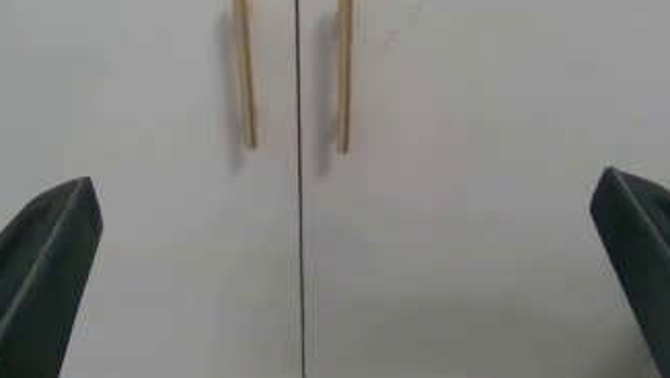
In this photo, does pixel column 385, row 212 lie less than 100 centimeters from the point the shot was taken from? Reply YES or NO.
YES
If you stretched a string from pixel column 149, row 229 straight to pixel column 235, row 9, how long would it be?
About 28 centimeters.
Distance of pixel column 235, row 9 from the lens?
The depth is 49 centimeters.
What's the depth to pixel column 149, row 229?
It's about 67 centimeters away.
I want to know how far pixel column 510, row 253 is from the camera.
Roughly 68 centimeters from the viewpoint.
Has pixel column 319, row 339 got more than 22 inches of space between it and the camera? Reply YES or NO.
YES
